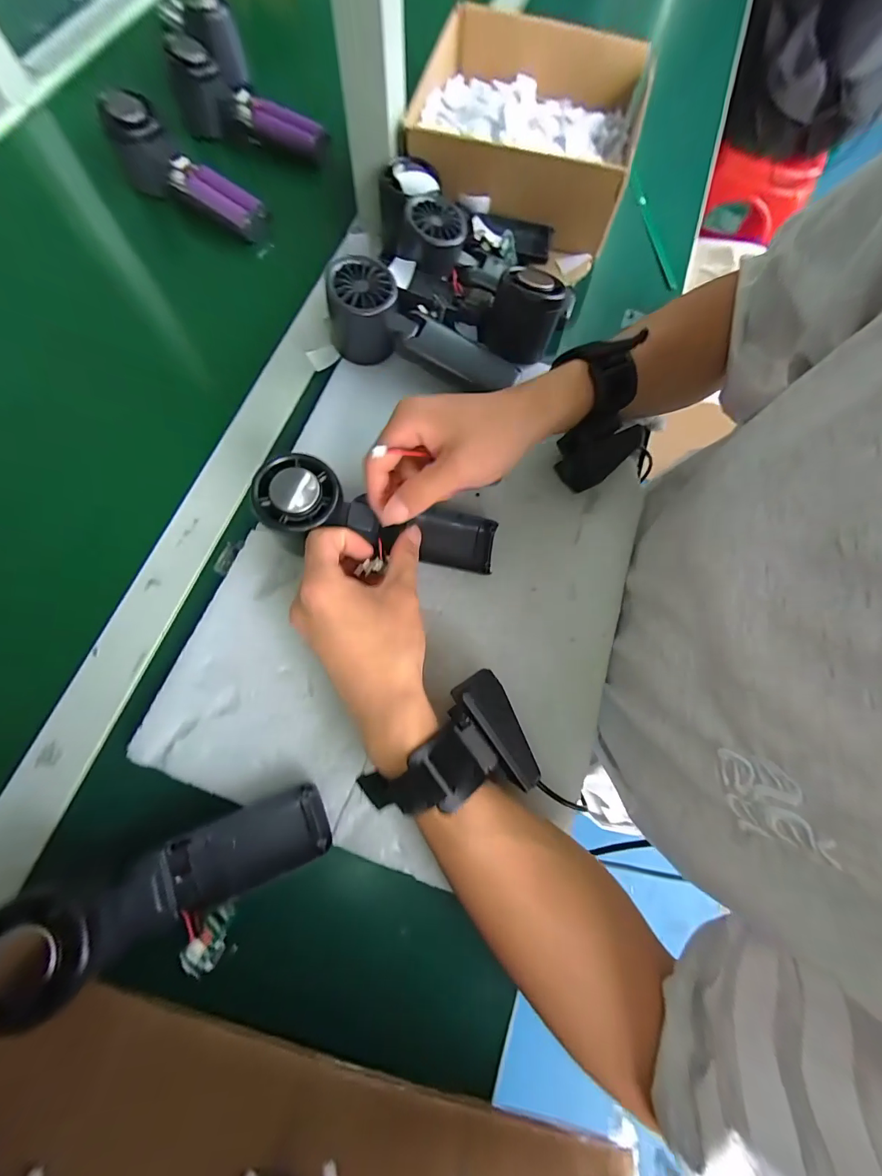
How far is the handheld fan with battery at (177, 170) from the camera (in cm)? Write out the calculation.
Edges: (97, 99), (257, 242)
True size ≈ 20.9 cm
Size in the image = √((257 − 97)² + (242 − 99)²) = 215 px
Focal length ≈ 410 px
Depth = focal length × true size ÷ size in the image = 410 × 20.9 ÷ 215 = 39.9 cm
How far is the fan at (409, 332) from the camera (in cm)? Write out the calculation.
Edges: (335, 260), (499, 389)
True size ≈ 17.2 cm
Size in the image = √((499 − 335)² + (389 − 260)²) = 209 px
Depth = focal length × true size ÷ size in the image = 410 × 17.2 ÷ 209 = 33.7 cm
